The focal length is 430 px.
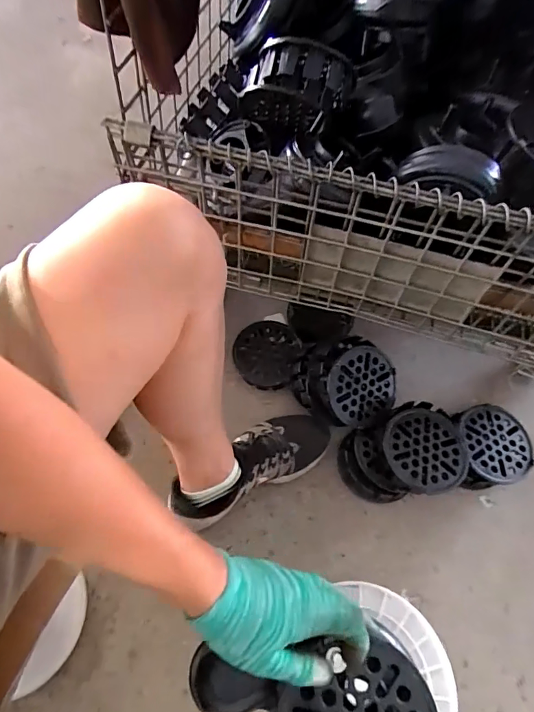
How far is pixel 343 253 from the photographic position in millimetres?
589

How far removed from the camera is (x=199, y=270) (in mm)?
380

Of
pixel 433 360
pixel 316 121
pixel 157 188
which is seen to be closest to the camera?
pixel 157 188

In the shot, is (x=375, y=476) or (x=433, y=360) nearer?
(x=375, y=476)

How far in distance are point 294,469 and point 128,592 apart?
322mm

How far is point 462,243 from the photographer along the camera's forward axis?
525 mm

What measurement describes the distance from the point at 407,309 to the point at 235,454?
1.107 ft

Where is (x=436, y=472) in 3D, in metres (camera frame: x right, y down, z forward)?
(0.261, 0.180, 0.663)

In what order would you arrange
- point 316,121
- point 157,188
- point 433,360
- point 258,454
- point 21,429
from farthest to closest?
point 433,360
point 258,454
point 316,121
point 157,188
point 21,429

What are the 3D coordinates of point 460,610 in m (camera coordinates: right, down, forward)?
(0.303, 0.398, 0.674)

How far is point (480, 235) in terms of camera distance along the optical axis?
506mm

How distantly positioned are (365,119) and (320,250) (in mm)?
183

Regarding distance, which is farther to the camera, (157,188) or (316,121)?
(316,121)

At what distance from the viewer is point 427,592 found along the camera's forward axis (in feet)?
2.257

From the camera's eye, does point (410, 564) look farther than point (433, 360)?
No

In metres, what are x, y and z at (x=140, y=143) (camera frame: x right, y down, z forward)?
(-0.153, -0.257, 0.520)

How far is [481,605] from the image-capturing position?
2.211ft

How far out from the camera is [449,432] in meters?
0.693

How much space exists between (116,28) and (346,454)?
660 mm

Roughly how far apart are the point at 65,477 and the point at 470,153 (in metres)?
0.532

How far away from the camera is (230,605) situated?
34.7 centimetres

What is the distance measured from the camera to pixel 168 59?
0.416 m

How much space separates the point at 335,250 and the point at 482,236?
7.01 inches
